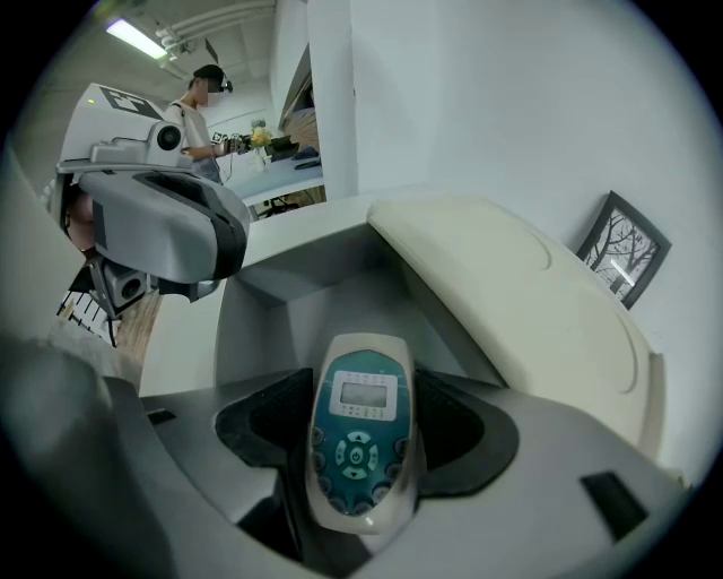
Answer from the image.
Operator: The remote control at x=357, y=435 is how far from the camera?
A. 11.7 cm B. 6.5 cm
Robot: B.
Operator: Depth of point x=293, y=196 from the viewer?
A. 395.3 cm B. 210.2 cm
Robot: B.
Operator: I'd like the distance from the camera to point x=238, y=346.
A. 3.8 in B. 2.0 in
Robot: A.
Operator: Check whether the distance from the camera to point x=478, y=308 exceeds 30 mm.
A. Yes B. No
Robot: A.
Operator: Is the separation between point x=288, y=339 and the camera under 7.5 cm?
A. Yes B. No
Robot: B.
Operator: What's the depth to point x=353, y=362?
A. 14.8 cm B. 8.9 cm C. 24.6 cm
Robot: B.
